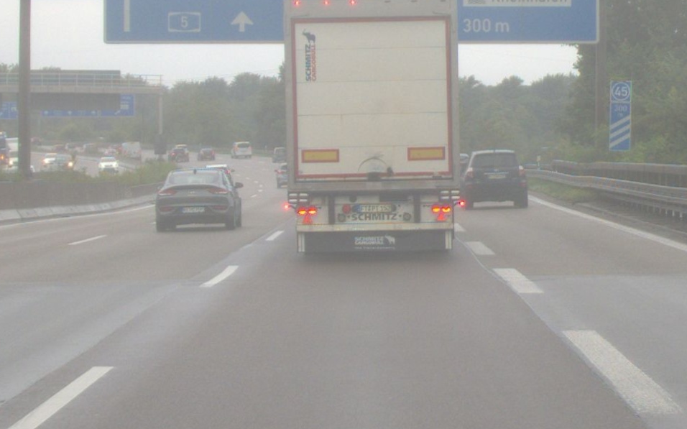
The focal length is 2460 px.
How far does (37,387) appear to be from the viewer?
1712 cm

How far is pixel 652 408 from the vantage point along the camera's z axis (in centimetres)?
1549

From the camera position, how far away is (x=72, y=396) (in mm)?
16422

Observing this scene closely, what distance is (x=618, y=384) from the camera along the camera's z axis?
17.0 m

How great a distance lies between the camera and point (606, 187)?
72.1m

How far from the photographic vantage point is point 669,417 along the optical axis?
14.7m

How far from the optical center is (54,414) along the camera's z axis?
15053mm
